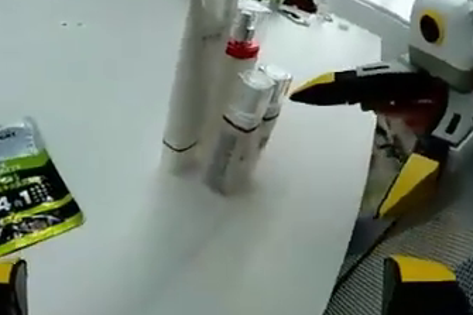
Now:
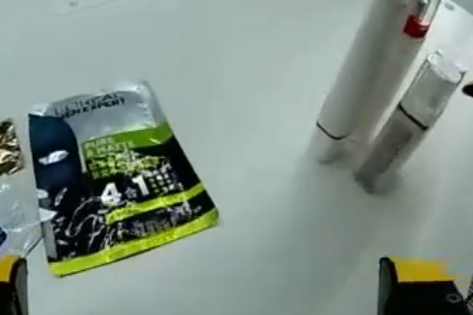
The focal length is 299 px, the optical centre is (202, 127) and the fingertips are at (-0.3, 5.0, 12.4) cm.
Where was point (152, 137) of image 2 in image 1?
[34, 161]
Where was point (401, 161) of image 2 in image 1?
[250, 166]
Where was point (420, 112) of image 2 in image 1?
[240, 118]
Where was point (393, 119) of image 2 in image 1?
[221, 128]
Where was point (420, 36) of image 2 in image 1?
[248, 57]
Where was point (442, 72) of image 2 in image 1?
[253, 83]
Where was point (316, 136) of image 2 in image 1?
[165, 151]
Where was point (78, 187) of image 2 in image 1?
out of view
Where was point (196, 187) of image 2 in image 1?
[67, 196]
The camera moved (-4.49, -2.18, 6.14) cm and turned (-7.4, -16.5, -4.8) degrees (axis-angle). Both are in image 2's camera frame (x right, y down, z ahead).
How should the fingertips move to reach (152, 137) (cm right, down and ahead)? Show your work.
Same point in image 1: (34, 161)
Lens distortion: too large to triangulate
Depth ~ 24.0 cm
Right of the camera = (x - centre x) * depth / focal length = (152 - 202) * 24.0 / 299 = -4.0 cm
Down from the camera = (y - centre y) * depth / focal length = (137 - 127) * 24.0 / 299 = 0.8 cm
From the fingertips = (right, down, depth) - fingertips = (-4.0, 0.8, 24.0) - (-0.3, 5.0, 12.4) = (-3.7, -4.2, 11.6) cm
Would the fingertips close on that exact spot? no
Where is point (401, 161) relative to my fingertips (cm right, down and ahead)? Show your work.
Same point in image 1: (250, 166)
Lens distortion: too large to triangulate
Depth ~ 19.0 cm
Right of the camera ~ 15.1 cm
Down from the camera ~ 2.6 cm
From the fingertips = (right, down, depth) - fingertips = (15.1, 2.6, 19.0) - (-0.3, 5.0, 12.4) = (15.4, -2.4, 6.6) cm
Would the fingertips close on that exact spot? no
